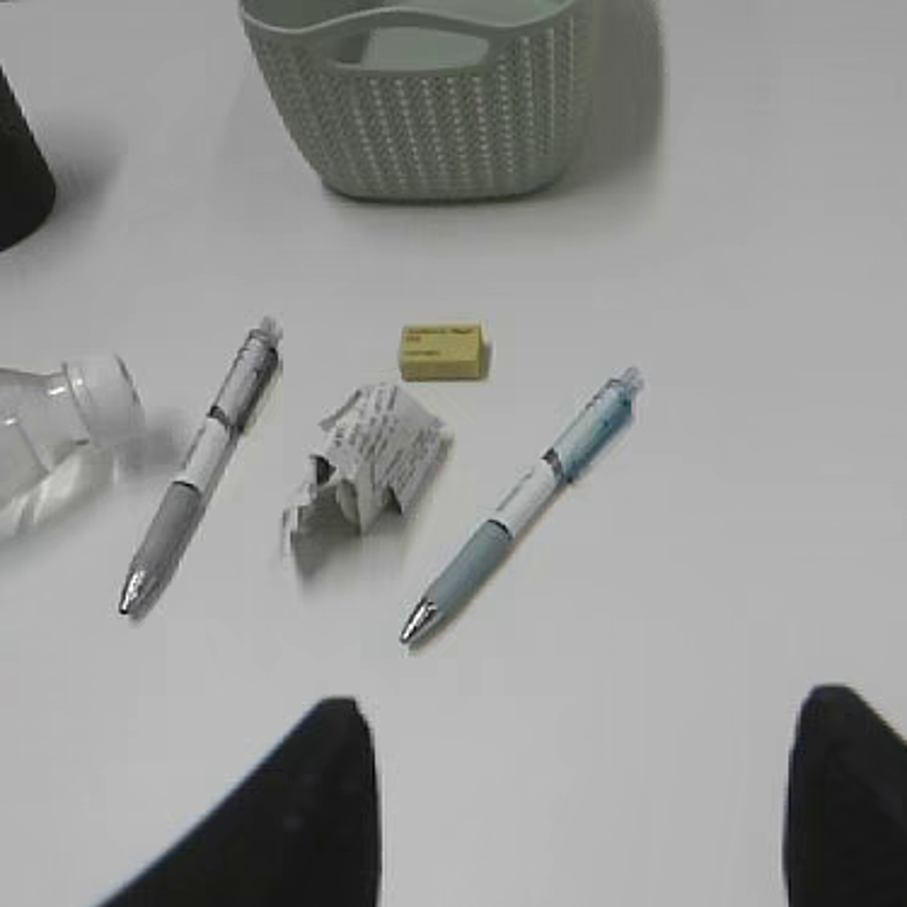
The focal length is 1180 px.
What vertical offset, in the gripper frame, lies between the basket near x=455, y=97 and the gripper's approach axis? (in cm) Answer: up: 3.5
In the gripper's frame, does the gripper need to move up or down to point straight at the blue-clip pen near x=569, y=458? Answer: down
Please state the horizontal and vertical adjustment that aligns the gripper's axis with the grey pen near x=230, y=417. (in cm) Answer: left: 12.9 / down: 7.3
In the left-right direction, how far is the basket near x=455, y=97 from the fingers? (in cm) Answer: left: 4.4
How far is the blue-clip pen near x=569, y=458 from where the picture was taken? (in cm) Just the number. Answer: 43.4
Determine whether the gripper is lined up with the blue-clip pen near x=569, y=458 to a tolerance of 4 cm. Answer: no
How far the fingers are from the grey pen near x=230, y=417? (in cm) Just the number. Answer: 36.7
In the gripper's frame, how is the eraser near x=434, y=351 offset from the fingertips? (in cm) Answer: left: 5.3 / down: 5.4 / forward: 35.8
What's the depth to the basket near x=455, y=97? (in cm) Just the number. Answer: 48.3
